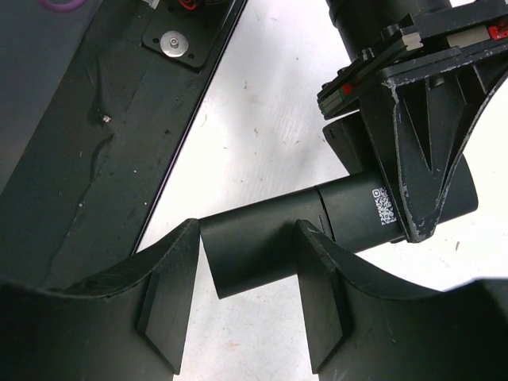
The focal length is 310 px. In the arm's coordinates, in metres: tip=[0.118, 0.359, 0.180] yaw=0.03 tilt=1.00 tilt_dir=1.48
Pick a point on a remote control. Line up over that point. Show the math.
Remote control: pixel (261, 245)
Going straight down, the gripper lands at: (246, 228)
Offset right in the picture ≈ 0.008 m
Offset up in the picture ≈ -0.007 m
Picture right, in the arm's axes = (cos(yaw), sin(yaw)) = (cos(0.03), sin(0.03)) = (1.000, 0.030)
Picture up, in the arm's axes = (-sin(yaw), cos(yaw)) = (-0.030, 1.000)
Move = offset right × picture right + offset up × picture up = 0.008 × (1.000, 0.030) + (-0.007) × (-0.030, 1.000) = (0.008, -0.007) m
Goal = tip + move = (0.118, 0.359) + (0.008, -0.007) = (0.126, 0.352) m
Length of the move = √(0.008² + (-0.007)²) = 0.011 m
Lined up before moving (within 0.02 m)? 0.011 < 0.02, so yes
